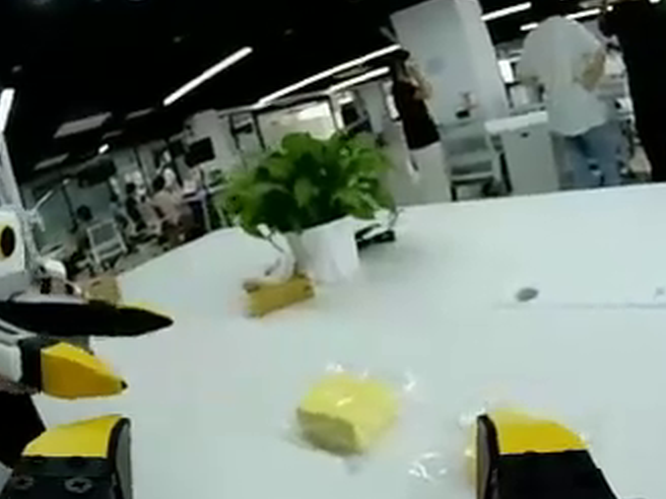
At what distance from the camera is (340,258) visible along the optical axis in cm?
91.9

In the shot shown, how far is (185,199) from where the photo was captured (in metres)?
5.529

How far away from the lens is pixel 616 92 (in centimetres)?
214.1

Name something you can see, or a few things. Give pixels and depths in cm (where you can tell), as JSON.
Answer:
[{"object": "potted plant", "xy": [309, 201], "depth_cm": 79.8}, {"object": "round block", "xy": [474, 455]}, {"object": "small yellow-brown box", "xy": [279, 295], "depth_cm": 85.1}, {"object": "square block", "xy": [348, 410], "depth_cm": 41.9}]

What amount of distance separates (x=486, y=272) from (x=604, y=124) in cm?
244.3

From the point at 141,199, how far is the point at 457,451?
577.5 cm

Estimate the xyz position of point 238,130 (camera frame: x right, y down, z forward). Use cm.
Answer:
(-124.2, -157.8, 543.5)

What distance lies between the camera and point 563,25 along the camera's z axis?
6.657ft

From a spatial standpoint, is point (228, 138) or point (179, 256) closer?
point (179, 256)

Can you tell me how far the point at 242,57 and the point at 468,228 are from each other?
4.850 metres

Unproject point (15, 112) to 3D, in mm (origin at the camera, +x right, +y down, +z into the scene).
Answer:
(-3710, -1599, 3828)

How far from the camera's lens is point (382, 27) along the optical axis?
5.117m

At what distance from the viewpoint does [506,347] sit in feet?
1.655

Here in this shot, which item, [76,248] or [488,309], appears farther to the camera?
[76,248]

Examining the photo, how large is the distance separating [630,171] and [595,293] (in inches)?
114.65

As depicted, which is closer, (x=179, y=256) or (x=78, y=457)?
(x=78, y=457)

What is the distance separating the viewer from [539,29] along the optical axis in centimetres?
217.5

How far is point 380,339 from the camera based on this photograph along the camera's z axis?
629 millimetres
